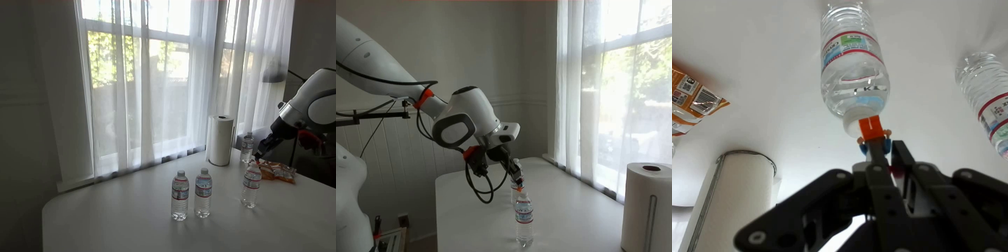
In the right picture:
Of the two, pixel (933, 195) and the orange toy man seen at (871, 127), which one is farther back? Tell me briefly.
The orange toy man seen at (871, 127) is further away.

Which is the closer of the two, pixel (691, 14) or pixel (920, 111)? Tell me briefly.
Closer: pixel (691, 14)

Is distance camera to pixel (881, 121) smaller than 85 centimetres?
yes

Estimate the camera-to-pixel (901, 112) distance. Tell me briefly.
It's roughly 46.9 centimetres from the lens.

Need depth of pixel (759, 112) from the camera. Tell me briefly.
It's roughly 45.5 centimetres from the lens.

